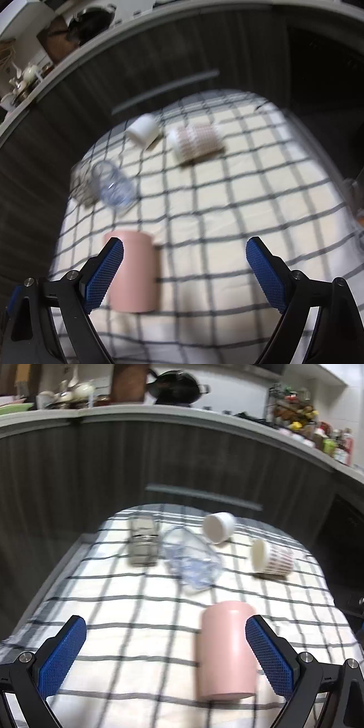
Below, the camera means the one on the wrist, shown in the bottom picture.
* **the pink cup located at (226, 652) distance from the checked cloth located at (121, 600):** 17.5 cm.
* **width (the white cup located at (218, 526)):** 8.0 cm.
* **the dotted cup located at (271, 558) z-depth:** 33.2 cm.
